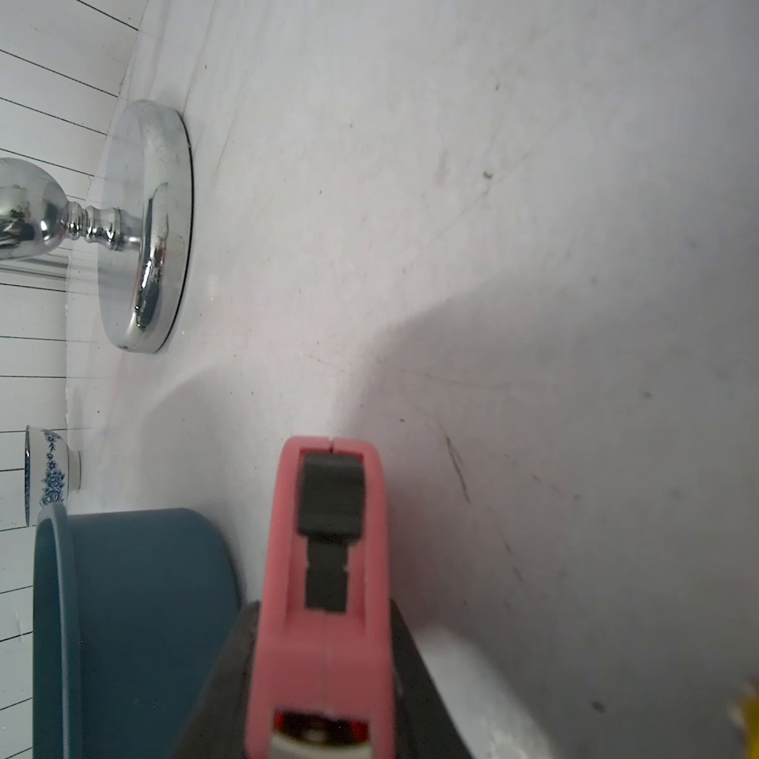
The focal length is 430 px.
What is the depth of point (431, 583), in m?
0.102
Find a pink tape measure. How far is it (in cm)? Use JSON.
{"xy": [319, 691], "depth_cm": 6.3}
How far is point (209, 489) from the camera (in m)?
0.210
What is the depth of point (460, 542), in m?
0.096
